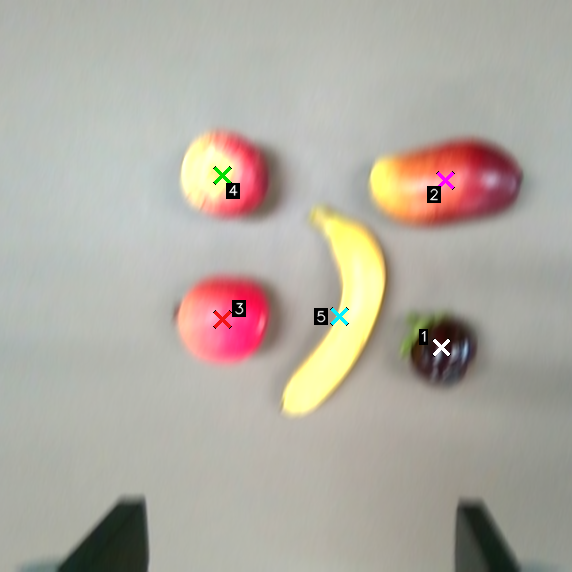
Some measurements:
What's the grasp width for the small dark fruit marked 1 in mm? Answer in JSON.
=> {"answer_mm": 55}
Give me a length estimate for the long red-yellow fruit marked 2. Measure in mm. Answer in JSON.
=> {"answer_mm": 118}
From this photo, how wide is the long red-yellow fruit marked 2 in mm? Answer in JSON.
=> {"answer_mm": 61}
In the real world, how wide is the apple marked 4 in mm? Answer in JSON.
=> {"answer_mm": 71}
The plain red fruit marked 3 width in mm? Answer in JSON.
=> {"answer_mm": 80}
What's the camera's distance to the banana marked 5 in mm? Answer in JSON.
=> {"answer_mm": 467}
